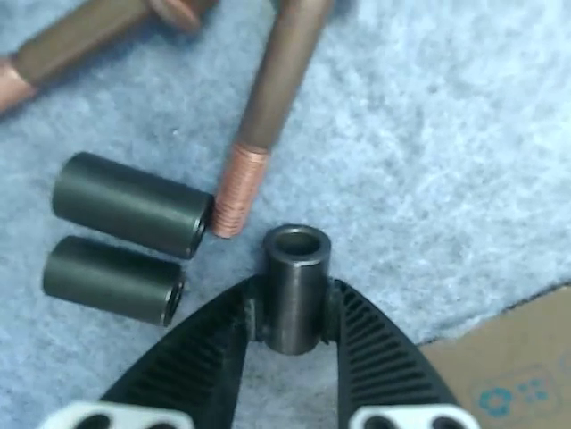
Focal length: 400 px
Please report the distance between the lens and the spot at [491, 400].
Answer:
9.9 centimetres
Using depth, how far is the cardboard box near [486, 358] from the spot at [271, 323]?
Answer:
5.9 centimetres
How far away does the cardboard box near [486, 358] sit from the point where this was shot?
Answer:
10.9 centimetres
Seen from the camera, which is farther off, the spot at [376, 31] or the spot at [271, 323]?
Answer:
the spot at [271, 323]
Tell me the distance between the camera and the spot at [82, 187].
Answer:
9.3 centimetres
